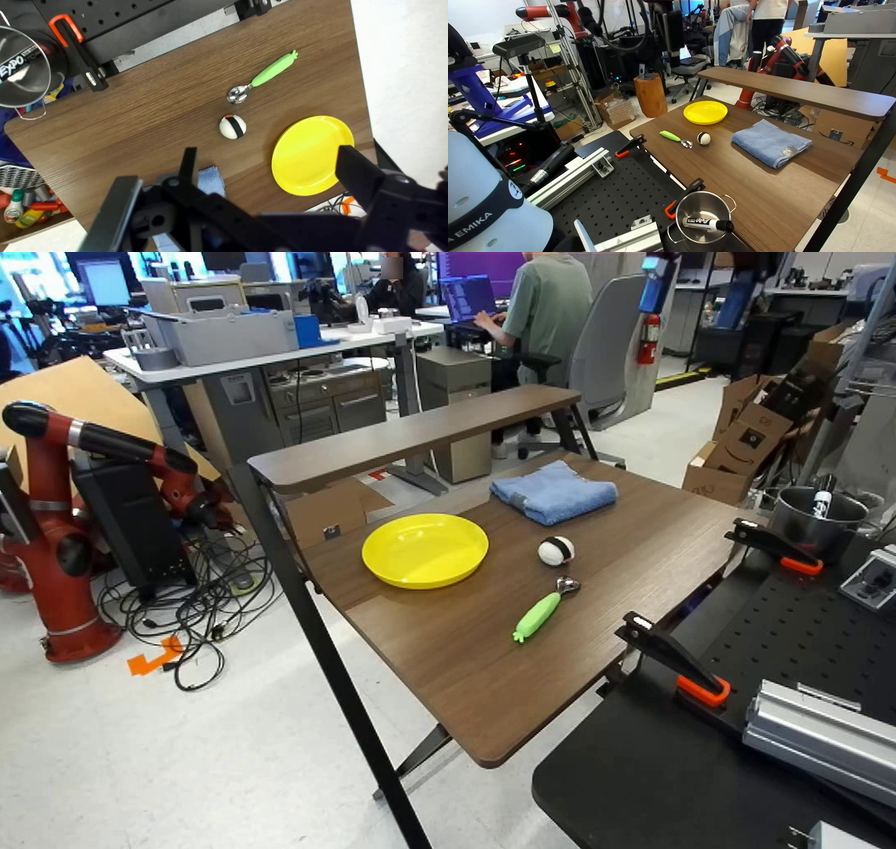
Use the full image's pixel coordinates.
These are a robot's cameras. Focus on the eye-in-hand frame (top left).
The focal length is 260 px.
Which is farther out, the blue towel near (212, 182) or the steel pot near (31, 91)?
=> I think the blue towel.
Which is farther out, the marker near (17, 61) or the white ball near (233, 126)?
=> I think the white ball.
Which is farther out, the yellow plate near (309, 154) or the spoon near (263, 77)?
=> I think the yellow plate.
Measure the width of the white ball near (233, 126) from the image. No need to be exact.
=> I'd estimate 2 inches.
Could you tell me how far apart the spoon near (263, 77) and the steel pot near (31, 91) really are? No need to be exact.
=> That's roughly 14 inches.
